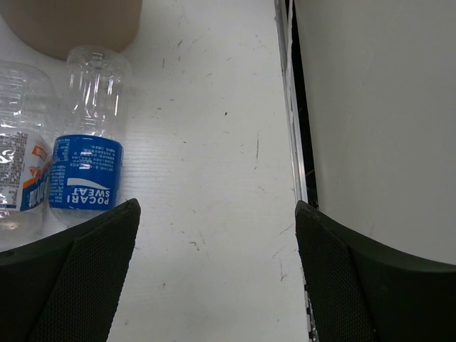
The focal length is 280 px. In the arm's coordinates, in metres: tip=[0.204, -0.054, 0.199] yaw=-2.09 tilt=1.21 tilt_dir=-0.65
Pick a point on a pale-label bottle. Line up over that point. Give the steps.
Pale-label bottle: pixel (17, 171)
Going straight down, the gripper lands at: (168, 235)
Error right in the picture ≈ -0.139 m
Error up in the picture ≈ 0.043 m
Picture right, in the arm's axes = (cos(yaw), sin(yaw)) = (cos(-2.09), sin(-2.09)) = (-0.496, -0.868)
Picture up, in the arm's axes = (-sin(yaw), cos(yaw)) = (0.868, -0.496)
Move = error right × picture right + error up × picture up = -0.139 × (-0.496, -0.868) + 0.043 × (0.868, -0.496) = (0.106, 0.099) m
Target = tip + move = (0.204, -0.054) + (0.106, 0.099) = (0.310, 0.045) m
Distance to move = √(0.106² + 0.099²) = 0.145 m
Lined up before the move (within 0.02 m)? 0.145 ≥ 0.02, so no
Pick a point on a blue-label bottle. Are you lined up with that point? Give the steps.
Blue-label bottle: pixel (85, 177)
Going straight down, the gripper lands at: (168, 235)
Error right in the picture ≈ -0.086 m
Error up in the picture ≈ 0.043 m
Picture right, in the arm's axes = (cos(yaw), sin(yaw)) = (cos(-2.09), sin(-2.09)) = (-0.496, -0.868)
Picture up, in the arm's axes = (-sin(yaw), cos(yaw)) = (0.868, -0.496)
Move = error right × picture right + error up × picture up = -0.086 × (-0.496, -0.868) + 0.043 × (0.868, -0.496) = (0.080, 0.053) m
Target = tip + move = (0.204, -0.054) + (0.080, 0.053) = (0.284, -0.001) m
Distance to move = √(0.080² + 0.053²) = 0.096 m
Lined up (within 0.02 m)? 0.096 ≥ 0.02, so no
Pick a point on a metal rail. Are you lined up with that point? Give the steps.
Metal rail: pixel (293, 128)
Going straight down, the gripper lands at: (168, 235)
Error right in the picture ≈ 0.190 m
Error up in the picture ≈ 0.177 m
Picture right, in the arm's axes = (cos(yaw), sin(yaw)) = (cos(-2.09), sin(-2.09)) = (-0.496, -0.868)
Picture up, in the arm's axes = (-sin(yaw), cos(yaw)) = (0.868, -0.496)
Move = error right × picture right + error up × picture up = 0.190 × (-0.496, -0.868) + 0.177 × (0.868, -0.496) = (0.059, -0.253) m
Target = tip + move = (0.204, -0.054) + (0.059, -0.253) = (0.263, -0.307) m
Distance to move = √(0.059² + (-0.253)²) = 0.260 m
Lined up (within 0.02 m)? 0.260 ≥ 0.02, so no
